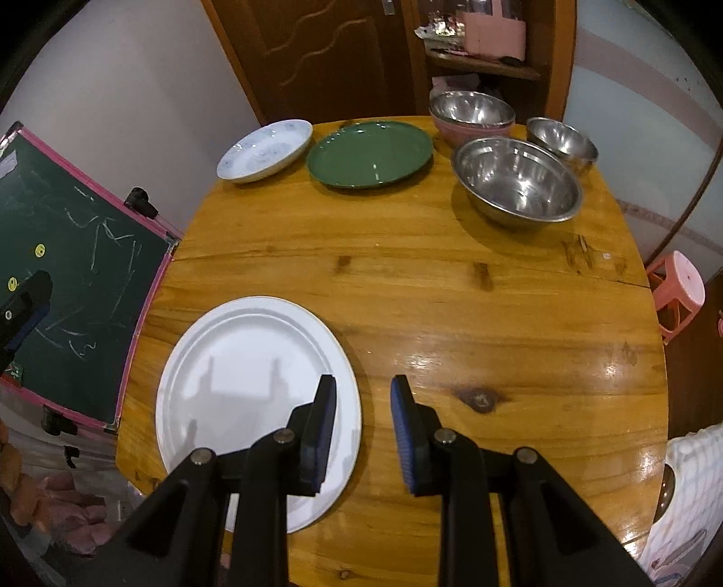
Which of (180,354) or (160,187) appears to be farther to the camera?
(160,187)

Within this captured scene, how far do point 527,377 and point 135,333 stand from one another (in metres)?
0.721

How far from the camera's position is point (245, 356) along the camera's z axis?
251 mm

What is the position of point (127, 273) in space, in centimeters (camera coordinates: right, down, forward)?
(-54.7, -8.9, 46.7)

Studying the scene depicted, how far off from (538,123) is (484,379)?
0.363 m

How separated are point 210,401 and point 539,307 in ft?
1.084

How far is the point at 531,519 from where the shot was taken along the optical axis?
0.140 ft

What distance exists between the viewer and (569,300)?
0.700 feet

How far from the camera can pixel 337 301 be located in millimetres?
260

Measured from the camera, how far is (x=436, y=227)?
0.276 m

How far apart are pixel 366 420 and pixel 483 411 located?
3.71 inches

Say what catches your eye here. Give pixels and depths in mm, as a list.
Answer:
- wooden table (452, 294): 241 mm
- green plate (369, 154): 344 mm
- pink bowl (470, 131): 270 mm
- patterned dish (265, 150): 416 mm

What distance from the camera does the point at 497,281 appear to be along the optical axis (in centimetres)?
23.7

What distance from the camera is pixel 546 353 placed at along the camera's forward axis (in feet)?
0.654

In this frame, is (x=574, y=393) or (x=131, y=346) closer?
(x=574, y=393)

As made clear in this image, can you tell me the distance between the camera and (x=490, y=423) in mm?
188

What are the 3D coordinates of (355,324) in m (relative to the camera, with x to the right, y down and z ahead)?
(-0.006, 0.012, 0.246)

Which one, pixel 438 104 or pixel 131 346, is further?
pixel 131 346
